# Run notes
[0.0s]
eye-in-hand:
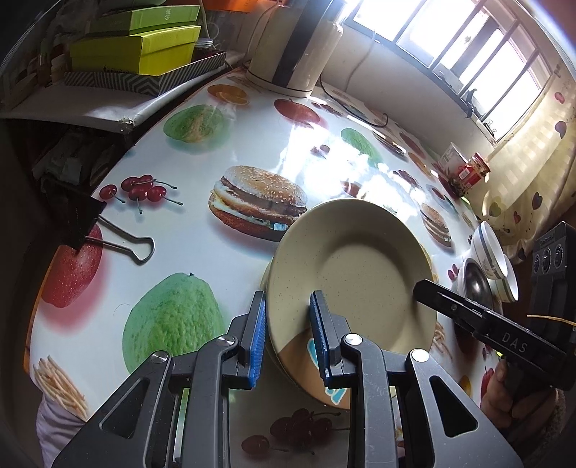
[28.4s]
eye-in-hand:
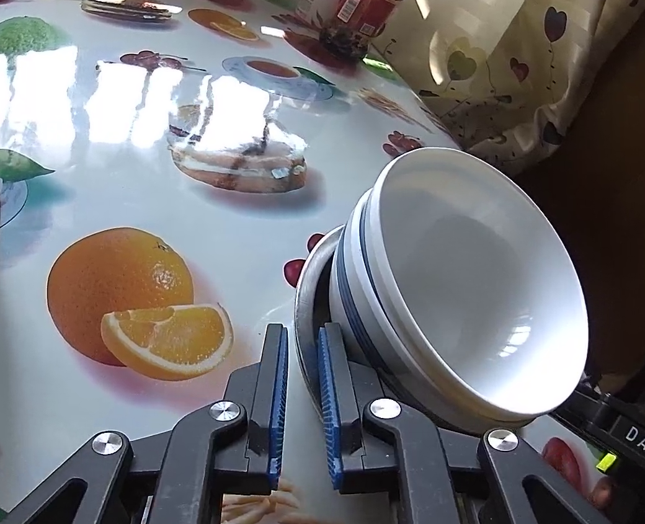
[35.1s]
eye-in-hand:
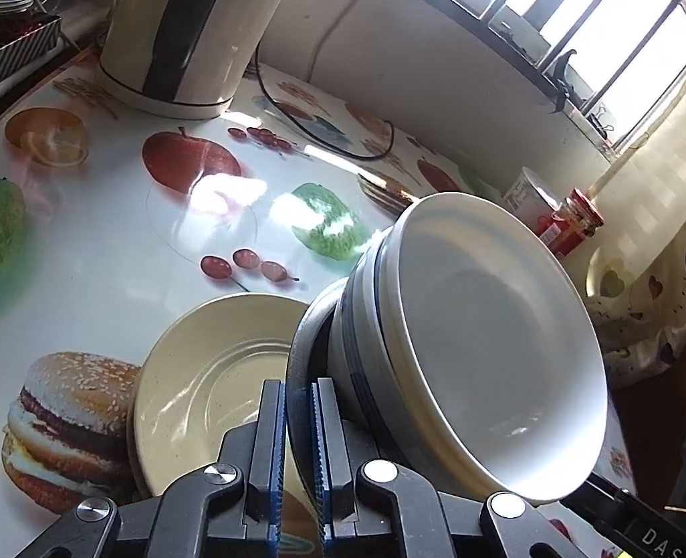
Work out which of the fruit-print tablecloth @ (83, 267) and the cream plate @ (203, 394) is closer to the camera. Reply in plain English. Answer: Between the fruit-print tablecloth @ (83, 267) and the cream plate @ (203, 394), the one that comes first in depth is the cream plate.
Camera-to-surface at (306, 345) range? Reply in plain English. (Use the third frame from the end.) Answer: The z-distance from the camera to the surface at (306, 345) is 0.109 metres.
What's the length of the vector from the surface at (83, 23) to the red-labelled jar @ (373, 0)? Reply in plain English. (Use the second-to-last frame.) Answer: Going straight from the surface at (83, 23) to the red-labelled jar @ (373, 0) covers 0.306 metres.
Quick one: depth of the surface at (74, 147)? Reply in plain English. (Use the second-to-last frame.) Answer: The photo places the surface at (74, 147) at a depth of 0.163 metres.
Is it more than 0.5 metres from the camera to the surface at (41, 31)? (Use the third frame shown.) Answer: No
